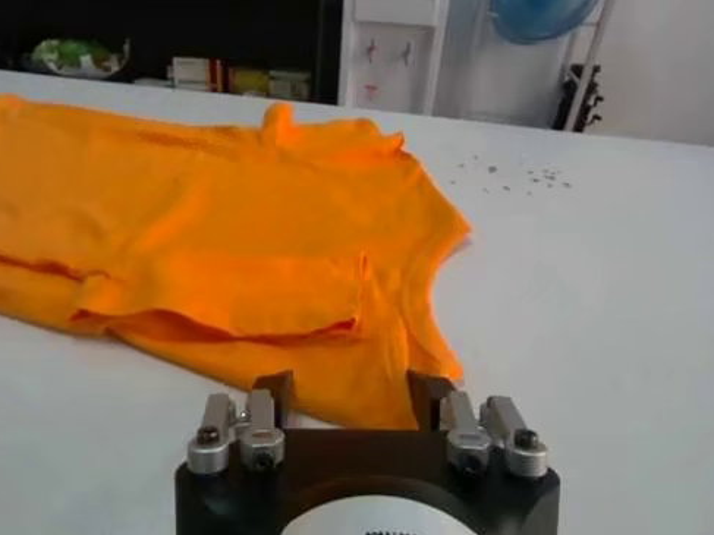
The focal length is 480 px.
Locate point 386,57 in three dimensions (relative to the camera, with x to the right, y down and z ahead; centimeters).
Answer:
(8.6, -63.6, 146.6)

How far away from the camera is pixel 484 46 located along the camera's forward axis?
1743 millimetres

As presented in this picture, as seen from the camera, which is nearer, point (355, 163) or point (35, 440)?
point (35, 440)

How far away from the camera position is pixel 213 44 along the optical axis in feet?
6.03

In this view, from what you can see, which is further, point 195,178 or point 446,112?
point 446,112

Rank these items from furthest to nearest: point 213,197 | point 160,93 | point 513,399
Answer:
point 160,93
point 213,197
point 513,399

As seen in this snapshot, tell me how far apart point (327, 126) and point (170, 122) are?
18.3cm

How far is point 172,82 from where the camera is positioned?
1.80 meters

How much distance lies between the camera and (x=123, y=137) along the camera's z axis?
47.5 cm

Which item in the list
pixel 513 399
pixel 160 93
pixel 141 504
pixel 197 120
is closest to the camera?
pixel 141 504

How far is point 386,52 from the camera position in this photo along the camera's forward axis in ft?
4.78

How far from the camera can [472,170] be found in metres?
0.48

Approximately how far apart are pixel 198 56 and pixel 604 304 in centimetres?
194.1

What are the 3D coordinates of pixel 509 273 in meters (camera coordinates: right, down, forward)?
(0.104, 0.004, 0.337)

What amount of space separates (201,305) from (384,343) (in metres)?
0.11

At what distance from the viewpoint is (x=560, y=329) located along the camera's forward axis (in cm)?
29.1

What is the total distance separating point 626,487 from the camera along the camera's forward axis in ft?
0.68

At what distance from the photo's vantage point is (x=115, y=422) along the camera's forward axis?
209mm

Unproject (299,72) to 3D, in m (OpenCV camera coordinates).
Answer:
(-0.217, -0.731, 1.792)

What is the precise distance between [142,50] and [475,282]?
2026 millimetres

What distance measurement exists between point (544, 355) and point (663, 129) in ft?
6.45

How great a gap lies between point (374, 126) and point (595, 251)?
260 mm
